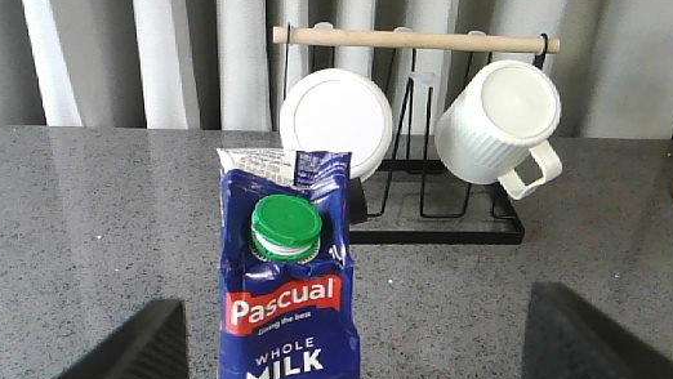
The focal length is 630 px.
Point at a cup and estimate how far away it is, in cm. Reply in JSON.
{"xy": [498, 124], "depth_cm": 48.9}
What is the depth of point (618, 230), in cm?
62.3
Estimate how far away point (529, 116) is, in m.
0.495
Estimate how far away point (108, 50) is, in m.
0.679
